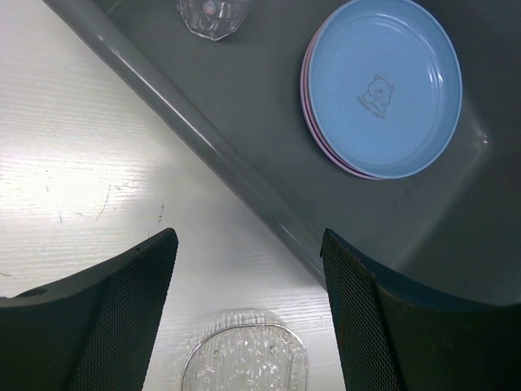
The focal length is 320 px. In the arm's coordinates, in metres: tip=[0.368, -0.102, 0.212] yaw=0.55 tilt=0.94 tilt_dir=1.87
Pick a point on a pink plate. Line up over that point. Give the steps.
Pink plate: at (325, 151)
Where the gripper would land: (194, 216)
Offset right in the image ~ 0.135 m
Offset up in the image ~ 0.073 m
Image right, in the arm's axes = (cos(yaw), sin(yaw)) = (cos(0.55), sin(0.55)) = (0.853, 0.523)
Image up, in the arm's axes = (-sin(yaw), cos(yaw)) = (-0.523, 0.853)
Move = offset right * image right + offset up * image up = 0.135 * (0.853, 0.523) + 0.073 * (-0.523, 0.853) = (0.077, 0.133) m
Goal = tip + move = (0.368, -0.102) + (0.077, 0.133) = (0.445, 0.031) m
Distance to move = sqrt(0.077**2 + 0.133**2) = 0.154 m
Lined up already (within 0.02 m)? 0.154 >= 0.02, so no
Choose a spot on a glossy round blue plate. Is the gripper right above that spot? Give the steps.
Glossy round blue plate: at (380, 86)
Where the gripper would land: (194, 216)
Offset right in the image ~ 0.203 m
Offset up in the image ~ 0.150 m
Image right, in the arm's axes = (cos(yaw), sin(yaw)) = (cos(0.55), sin(0.55)) = (0.853, 0.523)
Image up, in the arm's axes = (-sin(yaw), cos(yaw)) = (-0.523, 0.853)
Move = offset right * image right + offset up * image up = 0.203 * (0.853, 0.523) + 0.150 * (-0.523, 0.853) = (0.095, 0.234) m
Goal = tip + move = (0.368, -0.102) + (0.095, 0.234) = (0.463, 0.132) m
Distance to move = sqrt(0.095**2 + 0.234**2) = 0.253 m
Lined up (within 0.02 m)? 0.253 >= 0.02, so no
